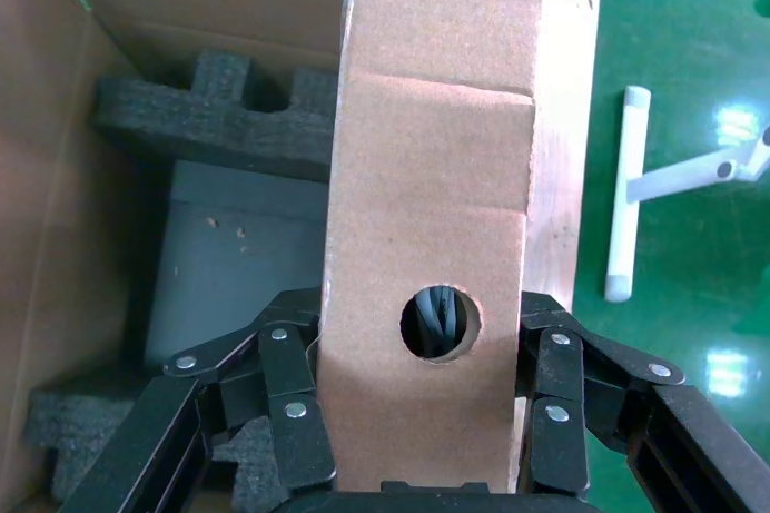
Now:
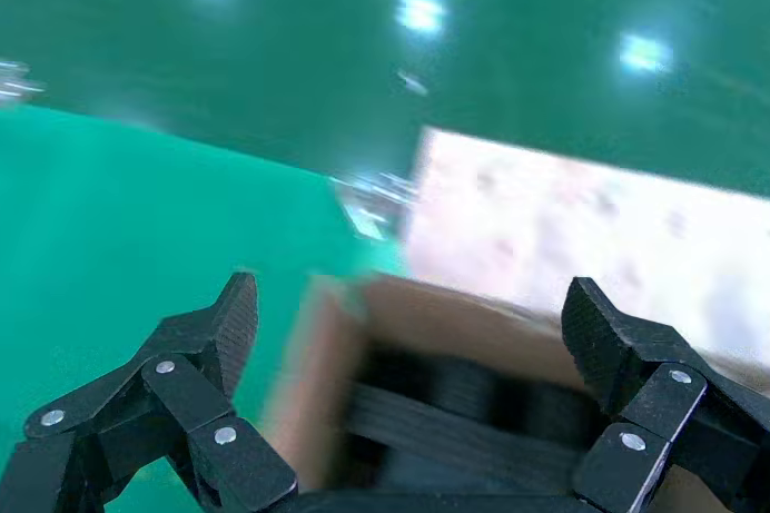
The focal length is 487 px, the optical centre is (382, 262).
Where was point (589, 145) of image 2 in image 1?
out of view
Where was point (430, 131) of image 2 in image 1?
out of view
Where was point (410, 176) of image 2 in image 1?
out of view
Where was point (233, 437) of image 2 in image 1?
on the gripper
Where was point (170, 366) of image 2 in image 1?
on the gripper
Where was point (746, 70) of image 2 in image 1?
out of view
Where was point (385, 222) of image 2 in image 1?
out of view
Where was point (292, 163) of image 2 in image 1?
out of view
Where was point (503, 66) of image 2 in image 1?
out of view
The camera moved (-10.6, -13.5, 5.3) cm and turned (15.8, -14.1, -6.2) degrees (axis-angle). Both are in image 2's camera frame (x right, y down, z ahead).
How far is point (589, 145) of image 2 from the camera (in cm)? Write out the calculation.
In image 1: out of view, so can't triangulate
Estimated depth ≈ 47.2 cm
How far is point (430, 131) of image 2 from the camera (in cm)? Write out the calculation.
In image 1: out of view, so can't triangulate
Estimated depth ≈ 48.8 cm
